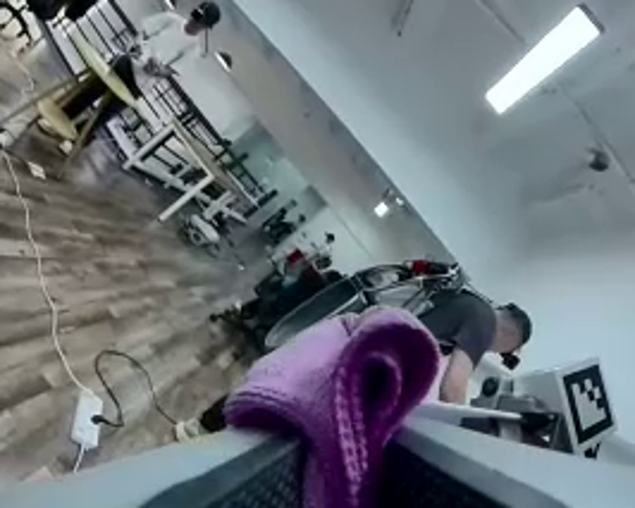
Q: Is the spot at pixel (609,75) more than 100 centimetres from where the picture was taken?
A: Yes.
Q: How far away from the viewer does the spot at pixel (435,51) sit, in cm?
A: 322.4 centimetres.
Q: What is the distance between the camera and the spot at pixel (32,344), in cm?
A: 112.0 centimetres.
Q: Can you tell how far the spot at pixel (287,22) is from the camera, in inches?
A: 143.1 inches.
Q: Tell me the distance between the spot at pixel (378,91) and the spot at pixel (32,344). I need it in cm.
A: 367.1 centimetres.
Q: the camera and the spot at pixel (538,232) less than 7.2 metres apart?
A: Yes.
